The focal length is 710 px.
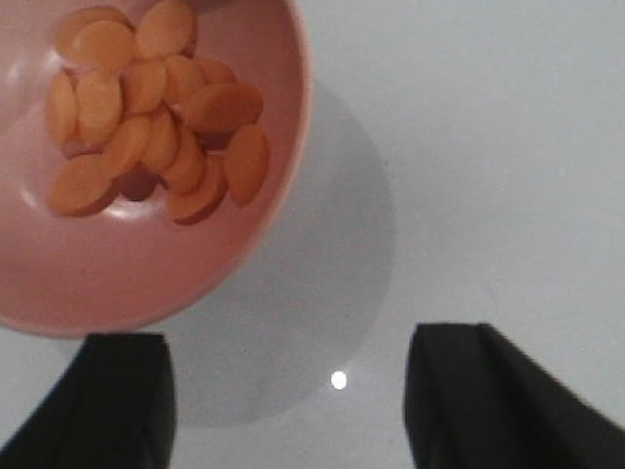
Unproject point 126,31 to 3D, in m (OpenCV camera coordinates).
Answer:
(-0.066, -0.072, 0.247)

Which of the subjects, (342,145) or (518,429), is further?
(342,145)

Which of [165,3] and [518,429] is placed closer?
[518,429]

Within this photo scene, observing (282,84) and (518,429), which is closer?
(518,429)

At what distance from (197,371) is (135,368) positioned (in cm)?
16.1

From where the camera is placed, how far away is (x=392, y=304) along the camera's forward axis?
0.25 m

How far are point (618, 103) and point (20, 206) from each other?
209mm

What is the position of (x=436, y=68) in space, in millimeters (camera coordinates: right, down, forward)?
(44, -59, 253)

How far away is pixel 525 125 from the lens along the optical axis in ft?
0.82

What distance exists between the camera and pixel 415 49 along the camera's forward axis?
253 millimetres

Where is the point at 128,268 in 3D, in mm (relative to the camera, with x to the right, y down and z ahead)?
(-62, 11, 238)

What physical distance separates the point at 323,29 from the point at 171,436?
0.18 metres

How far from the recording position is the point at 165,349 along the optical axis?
0.11 metres

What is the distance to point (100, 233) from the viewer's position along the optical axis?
0.817ft

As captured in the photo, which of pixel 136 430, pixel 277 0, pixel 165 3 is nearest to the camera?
pixel 136 430

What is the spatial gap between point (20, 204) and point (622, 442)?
0.22 m

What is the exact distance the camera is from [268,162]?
0.23 m

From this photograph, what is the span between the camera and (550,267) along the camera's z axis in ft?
0.81

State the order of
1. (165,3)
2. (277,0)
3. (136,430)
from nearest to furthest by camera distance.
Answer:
(136,430) < (277,0) < (165,3)

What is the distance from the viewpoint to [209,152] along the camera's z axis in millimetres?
249

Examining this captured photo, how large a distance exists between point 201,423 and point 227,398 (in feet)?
0.04

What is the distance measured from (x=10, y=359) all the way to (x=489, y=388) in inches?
8.44

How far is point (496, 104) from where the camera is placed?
9.86 inches
